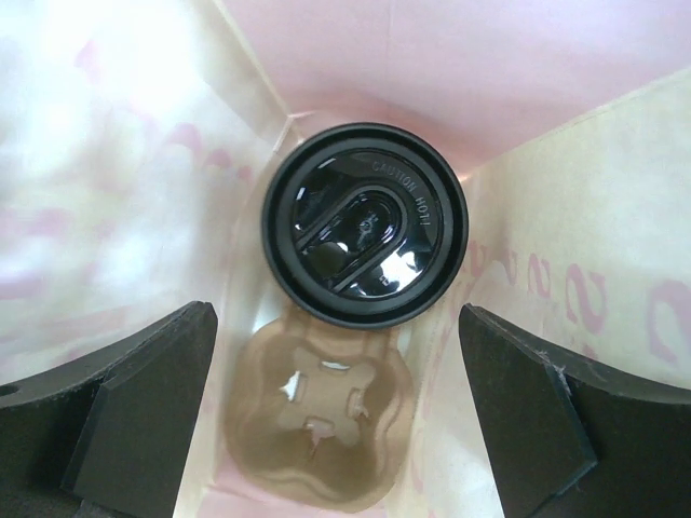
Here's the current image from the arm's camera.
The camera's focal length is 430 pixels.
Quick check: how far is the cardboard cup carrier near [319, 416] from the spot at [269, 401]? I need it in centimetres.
3.1 centimetres

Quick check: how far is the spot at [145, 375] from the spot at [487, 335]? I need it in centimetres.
9.1 centimetres

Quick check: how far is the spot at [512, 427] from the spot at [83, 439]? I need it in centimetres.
9.4 centimetres

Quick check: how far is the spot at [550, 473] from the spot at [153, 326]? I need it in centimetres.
10.3 centimetres

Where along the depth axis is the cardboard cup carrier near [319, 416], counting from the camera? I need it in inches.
9.8 inches

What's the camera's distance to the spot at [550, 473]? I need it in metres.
0.086 metres

